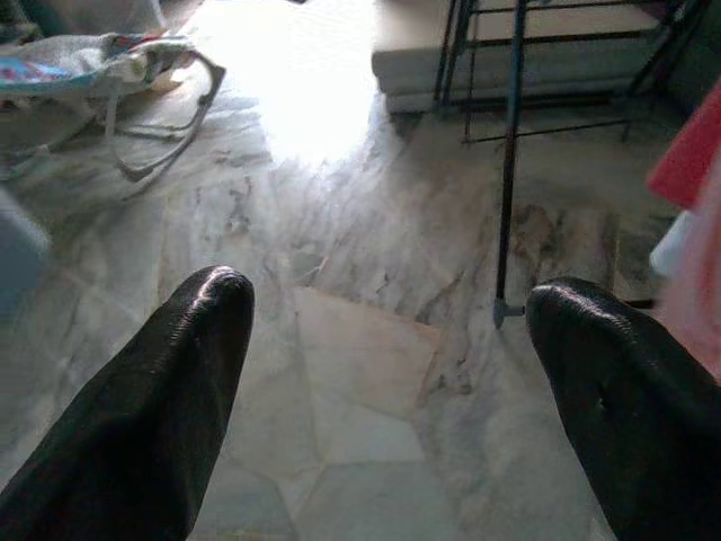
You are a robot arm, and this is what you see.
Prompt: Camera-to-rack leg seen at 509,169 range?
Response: 721mm.

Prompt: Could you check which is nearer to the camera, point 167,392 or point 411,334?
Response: Point 167,392.

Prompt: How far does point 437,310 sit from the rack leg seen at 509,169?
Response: 302mm.

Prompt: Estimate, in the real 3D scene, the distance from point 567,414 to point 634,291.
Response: 933mm.

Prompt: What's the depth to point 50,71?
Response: 1189mm.

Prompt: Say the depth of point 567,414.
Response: 86mm.

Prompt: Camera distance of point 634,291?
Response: 880mm.

